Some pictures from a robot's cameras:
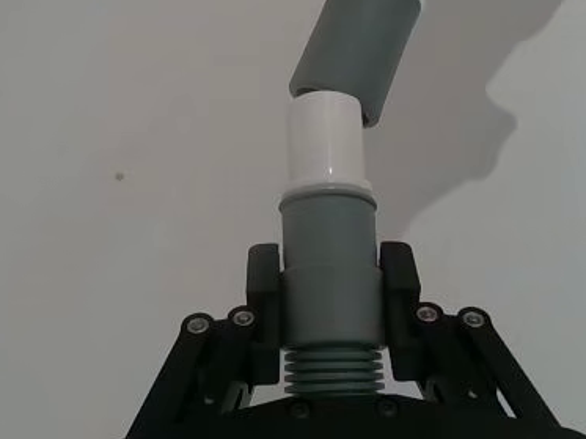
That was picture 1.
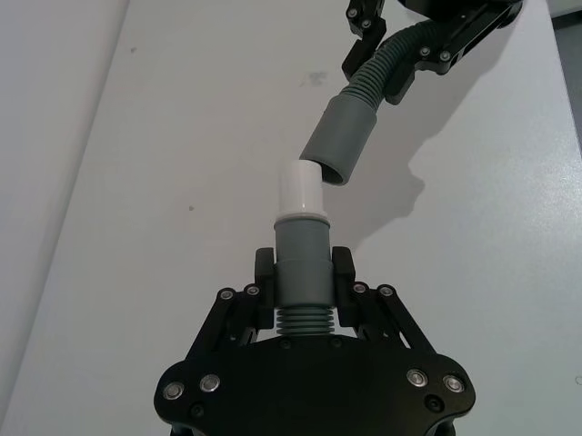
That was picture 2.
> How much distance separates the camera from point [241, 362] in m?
0.105 metres
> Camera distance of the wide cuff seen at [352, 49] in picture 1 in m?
0.157 metres
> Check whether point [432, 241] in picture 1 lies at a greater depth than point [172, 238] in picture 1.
Nope
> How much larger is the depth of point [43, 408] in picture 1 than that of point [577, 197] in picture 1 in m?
0.036 metres
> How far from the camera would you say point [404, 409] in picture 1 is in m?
0.108 metres
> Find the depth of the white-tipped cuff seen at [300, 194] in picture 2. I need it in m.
0.152 metres
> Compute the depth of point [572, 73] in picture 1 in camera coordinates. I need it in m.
0.253 metres
